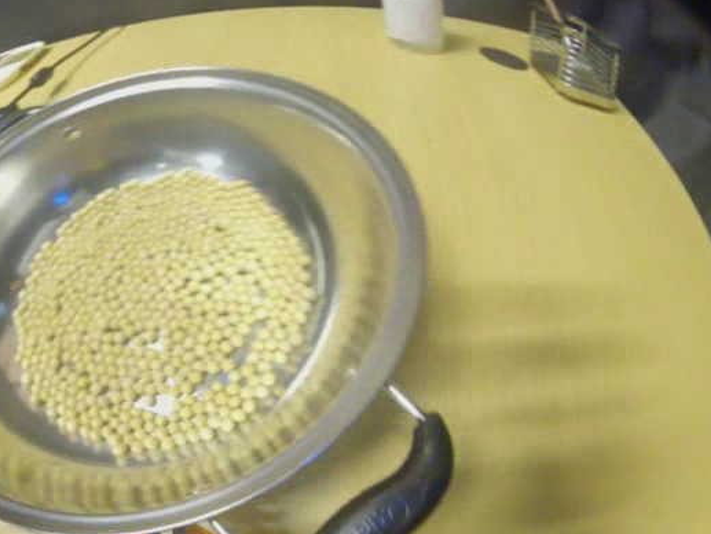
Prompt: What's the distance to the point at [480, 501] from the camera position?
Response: About 19.0 centimeters

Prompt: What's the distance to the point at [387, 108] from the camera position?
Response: About 36.6 centimeters

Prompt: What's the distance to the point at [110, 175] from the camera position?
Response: About 25.0 centimeters

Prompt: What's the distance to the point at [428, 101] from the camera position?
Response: About 37.8 centimeters

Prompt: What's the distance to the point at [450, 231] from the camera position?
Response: About 28.6 centimeters

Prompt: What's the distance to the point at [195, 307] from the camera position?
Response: About 21.6 centimeters

